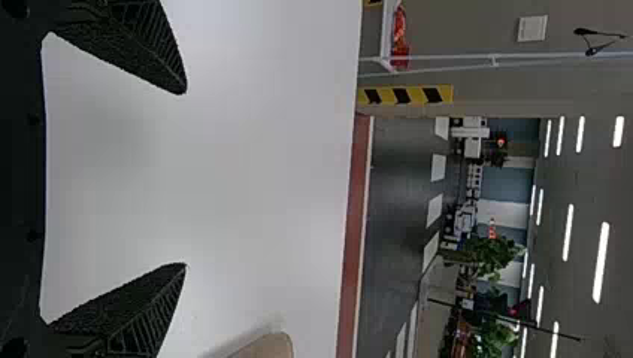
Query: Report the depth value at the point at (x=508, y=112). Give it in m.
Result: It's roughly 2.214 m from the lens.
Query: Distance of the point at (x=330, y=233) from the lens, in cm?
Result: Looks like 55.9 cm.
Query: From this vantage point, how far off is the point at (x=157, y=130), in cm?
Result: It's roughly 25.7 cm from the lens.
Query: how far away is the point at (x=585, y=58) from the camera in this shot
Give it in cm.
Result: About 156.2 cm.
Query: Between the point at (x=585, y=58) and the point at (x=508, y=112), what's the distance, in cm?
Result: Estimated: 66.6 cm.
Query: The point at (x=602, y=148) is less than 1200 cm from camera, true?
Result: yep
